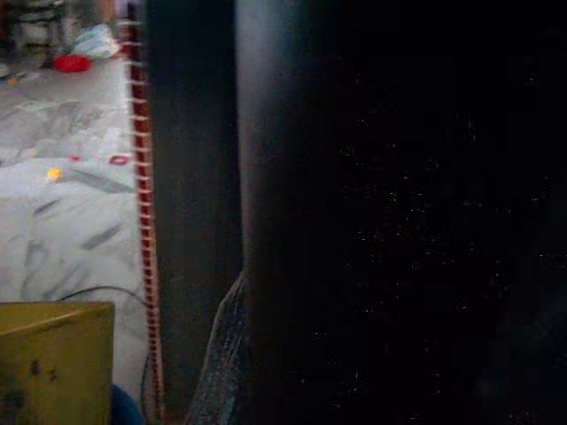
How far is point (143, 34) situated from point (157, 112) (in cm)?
7.2

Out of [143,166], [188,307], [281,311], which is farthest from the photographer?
[188,307]

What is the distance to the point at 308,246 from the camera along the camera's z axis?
65mm

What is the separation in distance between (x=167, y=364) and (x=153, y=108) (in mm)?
451

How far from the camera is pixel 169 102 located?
14.08 inches

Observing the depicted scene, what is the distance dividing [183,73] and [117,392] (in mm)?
539

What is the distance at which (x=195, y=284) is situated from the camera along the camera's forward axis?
50.8cm

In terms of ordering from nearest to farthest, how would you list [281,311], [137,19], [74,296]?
[281,311] → [137,19] → [74,296]

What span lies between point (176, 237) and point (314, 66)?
433 millimetres

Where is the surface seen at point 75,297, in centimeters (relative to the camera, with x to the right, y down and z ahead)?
(-56.8, 24.0, 98.6)

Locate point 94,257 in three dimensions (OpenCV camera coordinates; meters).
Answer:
(-0.584, 0.148, 1.113)

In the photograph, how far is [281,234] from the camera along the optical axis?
68 millimetres

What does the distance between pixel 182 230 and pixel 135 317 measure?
62.7 centimetres

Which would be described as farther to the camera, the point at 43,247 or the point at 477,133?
the point at 43,247

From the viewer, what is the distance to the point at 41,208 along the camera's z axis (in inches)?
49.70

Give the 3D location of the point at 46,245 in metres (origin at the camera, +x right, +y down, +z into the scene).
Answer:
(-0.740, 0.113, 1.126)

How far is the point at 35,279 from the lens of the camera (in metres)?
1.017

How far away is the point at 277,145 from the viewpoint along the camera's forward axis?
2.41 inches

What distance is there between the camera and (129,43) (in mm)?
329

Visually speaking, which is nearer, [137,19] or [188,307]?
[137,19]

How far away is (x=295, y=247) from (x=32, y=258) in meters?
1.265

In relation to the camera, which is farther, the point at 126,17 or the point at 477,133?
the point at 126,17

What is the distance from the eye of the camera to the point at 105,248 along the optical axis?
1.147m
